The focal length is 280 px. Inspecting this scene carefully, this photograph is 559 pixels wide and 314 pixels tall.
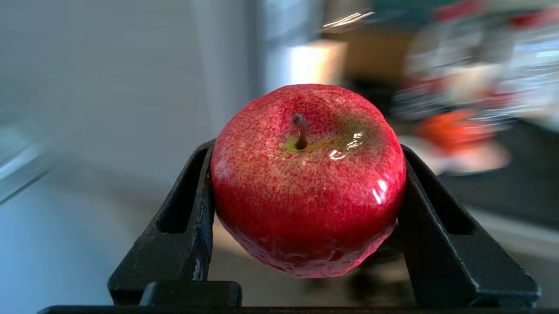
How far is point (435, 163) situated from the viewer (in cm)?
49.0

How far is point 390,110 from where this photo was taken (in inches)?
24.82
